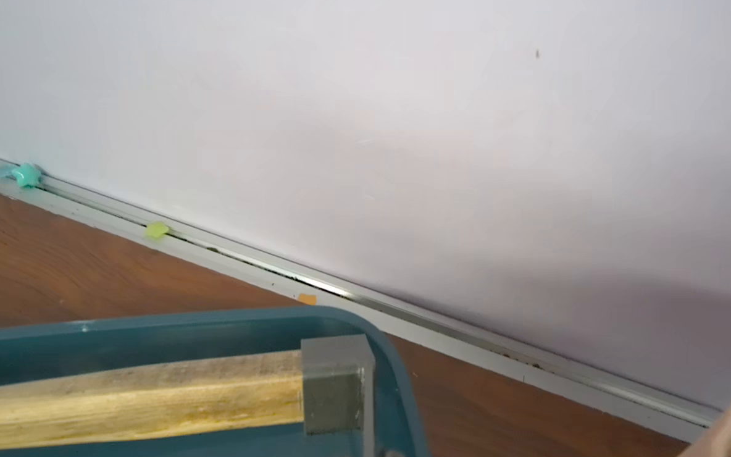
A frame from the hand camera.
> Camera-to-point x=651, y=242 range (millimetres)? No need to be exact. Write numbers in words.
two hundred forty-seven millimetres
> Need depth of point x=675, y=251 from the camera. Measure in millimetres. No need to be exact. Write numbers in words.
two hundred forty-five millimetres
> Say which is nearer to the lens: point x=154, y=427 or point x=9, y=5.
point x=154, y=427
> What's the depth to point x=134, y=177 (millimetres)? No need to be exact. Write numbers in words.
three hundred eighty-four millimetres
> If you measured straight from point x=369, y=287 to point x=50, y=269 with a ruler, what would you get (millimetres)? No need to be exact. Write numbers in words.
two hundred eighty-six millimetres
